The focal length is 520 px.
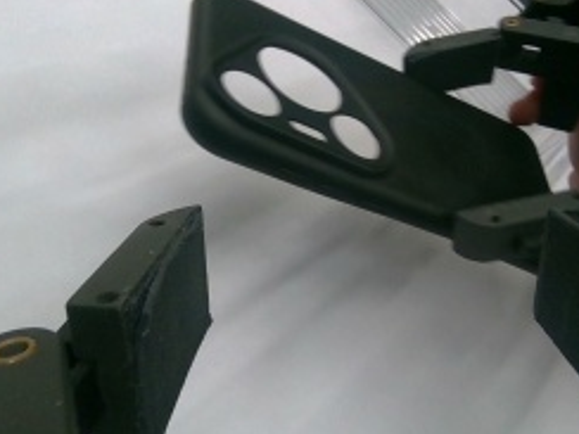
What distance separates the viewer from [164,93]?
253mm

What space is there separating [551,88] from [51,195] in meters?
0.204

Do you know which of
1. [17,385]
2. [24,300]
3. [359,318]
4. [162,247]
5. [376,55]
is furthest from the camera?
[376,55]

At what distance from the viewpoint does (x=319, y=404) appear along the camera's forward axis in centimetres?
19.7

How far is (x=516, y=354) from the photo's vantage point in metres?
0.253

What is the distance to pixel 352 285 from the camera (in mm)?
235

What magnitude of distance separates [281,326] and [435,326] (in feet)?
0.265

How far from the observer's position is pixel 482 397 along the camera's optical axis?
23.0cm

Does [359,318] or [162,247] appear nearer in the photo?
[162,247]

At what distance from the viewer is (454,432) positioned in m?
0.214

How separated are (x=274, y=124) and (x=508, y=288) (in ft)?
0.643

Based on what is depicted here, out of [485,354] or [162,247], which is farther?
[485,354]

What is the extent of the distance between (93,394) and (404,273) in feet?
0.662

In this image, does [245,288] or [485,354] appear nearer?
[245,288]

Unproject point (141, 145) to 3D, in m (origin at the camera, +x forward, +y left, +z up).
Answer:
(0.230, 0.064, 0.031)

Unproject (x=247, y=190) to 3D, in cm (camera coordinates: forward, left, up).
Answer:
(24.1, 1.9, 1.2)

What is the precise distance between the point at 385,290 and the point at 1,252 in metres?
0.158

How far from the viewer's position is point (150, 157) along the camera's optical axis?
0.750 feet

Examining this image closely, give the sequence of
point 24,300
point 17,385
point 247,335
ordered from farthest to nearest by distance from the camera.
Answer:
1. point 247,335
2. point 24,300
3. point 17,385

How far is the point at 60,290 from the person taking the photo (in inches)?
7.16

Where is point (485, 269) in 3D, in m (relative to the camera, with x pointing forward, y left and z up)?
(0.279, -0.109, -0.029)

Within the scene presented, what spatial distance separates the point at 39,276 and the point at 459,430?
178 mm

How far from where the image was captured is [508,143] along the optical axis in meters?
0.217
